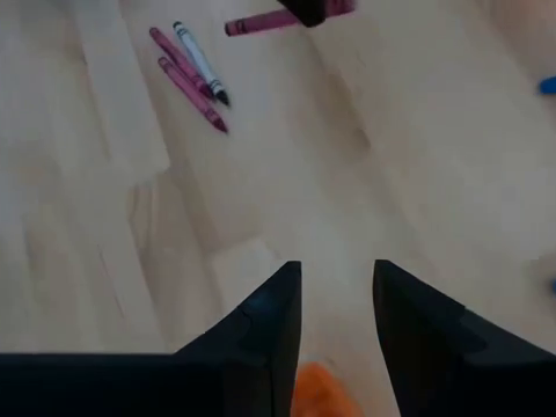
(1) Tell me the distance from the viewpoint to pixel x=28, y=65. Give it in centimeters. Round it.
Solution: It's 36 cm away.
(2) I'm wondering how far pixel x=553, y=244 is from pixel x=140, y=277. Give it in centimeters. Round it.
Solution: Roughly 27 cm.
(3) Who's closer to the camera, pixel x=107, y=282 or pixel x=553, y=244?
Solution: That would be pixel x=553, y=244.
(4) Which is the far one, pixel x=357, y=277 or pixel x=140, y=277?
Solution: The more distant is pixel x=140, y=277.
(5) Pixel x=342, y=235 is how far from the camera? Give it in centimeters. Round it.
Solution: I'd estimate 25 cm.
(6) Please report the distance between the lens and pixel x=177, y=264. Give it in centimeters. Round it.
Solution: Somewhere near 27 cm.
